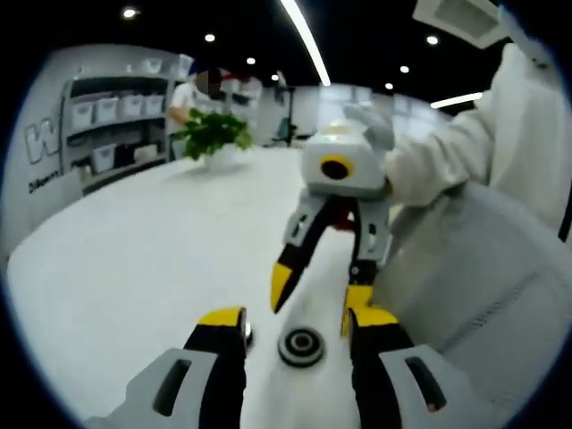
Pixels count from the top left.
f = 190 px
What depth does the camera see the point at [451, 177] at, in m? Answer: Maybe 0.185 meters.
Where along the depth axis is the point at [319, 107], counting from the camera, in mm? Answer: I'd estimate 4411 millimeters.
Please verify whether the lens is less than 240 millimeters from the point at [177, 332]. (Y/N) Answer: Y
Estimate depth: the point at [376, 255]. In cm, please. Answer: It's roughly 14.8 centimeters from the lens.
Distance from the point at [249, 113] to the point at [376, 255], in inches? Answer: Looks like 173.7 inches.
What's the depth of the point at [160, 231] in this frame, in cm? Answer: Approximately 32.9 centimeters.
